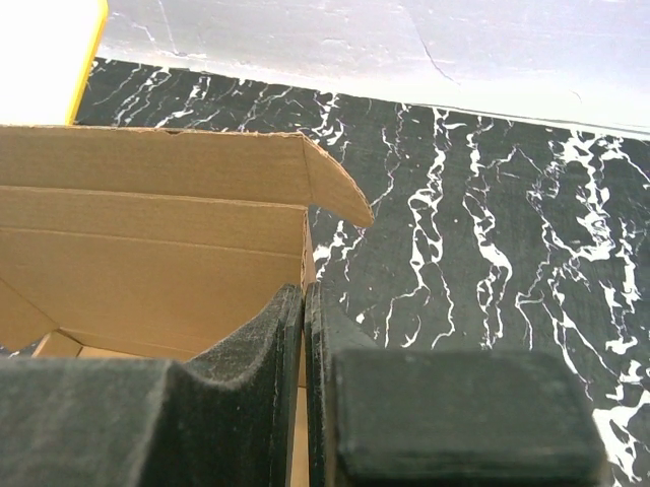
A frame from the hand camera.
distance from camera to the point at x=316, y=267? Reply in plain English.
Around 0.323 m.
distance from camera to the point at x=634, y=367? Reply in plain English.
Around 0.268 m.
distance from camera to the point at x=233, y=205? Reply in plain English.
Around 0.154 m.
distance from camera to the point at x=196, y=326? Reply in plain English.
Around 0.232 m.
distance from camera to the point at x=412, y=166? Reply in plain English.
Around 0.381 m.
